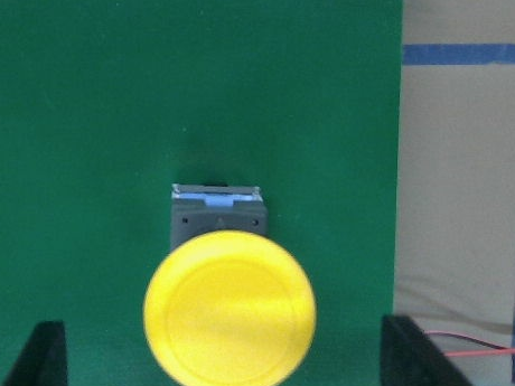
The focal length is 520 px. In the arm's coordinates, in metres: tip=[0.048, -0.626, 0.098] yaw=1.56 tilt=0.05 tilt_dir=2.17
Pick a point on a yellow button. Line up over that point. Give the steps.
Yellow button: pixel (230, 307)
Going straight down, the gripper lands at: (219, 329)
Gap right in the image ≈ 0.002 m
Gap up in the image ≈ 0.013 m
Image right, in the arm's axes = (cos(yaw), sin(yaw)) = (cos(1.56), sin(1.56)) = (0.011, 1.000)
Image up, in the arm's axes = (-sin(yaw), cos(yaw)) = (-1.000, 0.011)
Move = gap right * image right + gap up * image up = 0.002 * (0.011, 1.000) + 0.013 * (-1.000, 0.011) = (-0.013, 0.002) m
Target = tip + move = (0.048, -0.626) + (-0.013, 0.002) = (0.035, -0.624) m
Length of the move = sqrt((-0.013)^2 + 0.002^2) = 0.013 m
Lined up before moving (within 0.02 m)? 0.013 < 0.02, so yes
